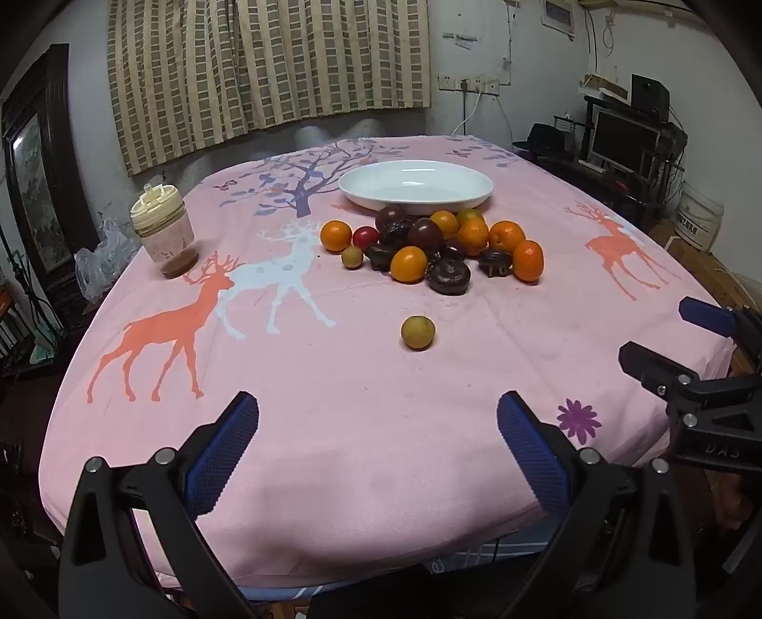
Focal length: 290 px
[request] If a divider is placed between the orange tomato at x=334, y=235 and the smooth orange fruit at x=527, y=254, on which side of it in the image does the orange tomato at x=334, y=235 end up, right or left?
[A] right
[B] left
[reply] B
[request] If this photo were flipped top to bottom, would the smooth orange fruit at x=527, y=254 appear to the left or right of the orange tomato at x=334, y=235?
[A] left
[B] right
[reply] B
